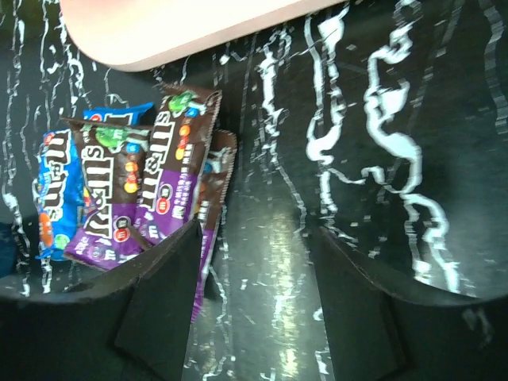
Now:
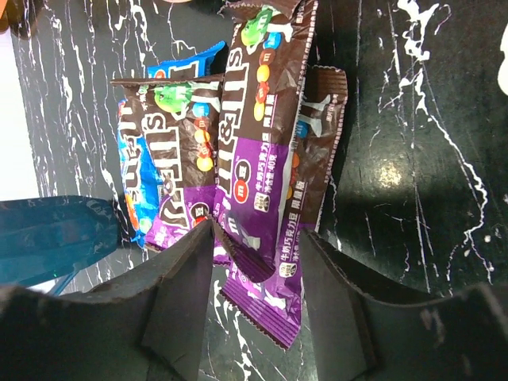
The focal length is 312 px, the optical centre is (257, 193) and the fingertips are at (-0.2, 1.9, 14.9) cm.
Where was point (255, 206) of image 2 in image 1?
[174, 215]
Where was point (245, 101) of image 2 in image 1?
[170, 146]
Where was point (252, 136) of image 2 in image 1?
[174, 169]
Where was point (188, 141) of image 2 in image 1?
[119, 169]
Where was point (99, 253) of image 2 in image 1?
out of view
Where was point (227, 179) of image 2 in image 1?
[150, 198]
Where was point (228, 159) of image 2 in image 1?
[153, 184]
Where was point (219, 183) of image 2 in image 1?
[142, 202]
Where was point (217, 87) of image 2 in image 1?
[146, 134]
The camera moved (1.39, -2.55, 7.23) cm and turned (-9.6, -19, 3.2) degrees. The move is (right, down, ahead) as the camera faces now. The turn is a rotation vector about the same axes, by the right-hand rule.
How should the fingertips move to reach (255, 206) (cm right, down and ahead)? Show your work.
Same point in image 1: (174, 215)
Lens distortion: small
Corrected for the turn = (174, 215) rotated by (9.6, 19, -3.2) degrees = (279, 164)
Disparity in y = 164 - 206 = -42 px
Pixels from centre = 164 - 193 = -29 px
Depth = (focal length · move down - pixels from centre · move ahead) / disparity = (312 · (-2.55) - (-29) · 7.23) / (-42) = (-795.6 - (-209.67)) / (-42) = -585.93 / (-42) = 14.0 cm
Right of the camera = (x - centre x) · depth / focal length = (255 - 257) · 14.0 / 312 = -0.1 cm
Down from the camera = (y - centre y) · depth / focal length = (206 - 193) · 14.0 / 312 = 0.6 cm
Offset = (right, down, depth) - fingertips = (-0.1, 0.6, 14.0) - (-0.2, 1.9, 14.9) = (0.1, -1.3, -0.9) cm
Between the fingers? maybe
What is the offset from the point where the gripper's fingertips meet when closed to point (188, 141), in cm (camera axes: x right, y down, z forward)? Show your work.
Same point in image 1: (119, 169)
Lens distortion: small
Corrected for the turn = (119, 169) rotated by (9.6, 19, -3.2) degrees = (226, 124)
Disparity in x = 226 - 188 = 38 px
Pixels from centre = 226 - 257 = -31 px
Depth = (focal length · move right - pixels from centre · move ahead) / disparity = (312 · 1.39 - (-31) · 7.23) / 38 = (433.68 - (-224.13)) / 38 = 657.81 / 38 = 17.3 cm
Right of the camera = (x - centre x) · depth / focal length = (188 - 257) · 17.3 / 312 = -3.8 cm
Down from the camera = (y - centre y) · depth / focal length = (141 - 193) · 17.3 / 312 = -2.9 cm
Offset = (right, down, depth) - fingertips = (-3.8, -2.9, 17.3) - (-0.2, 1.9, 14.9) = (-3.6, -4.8, 2.4) cm
Between the fingers? no
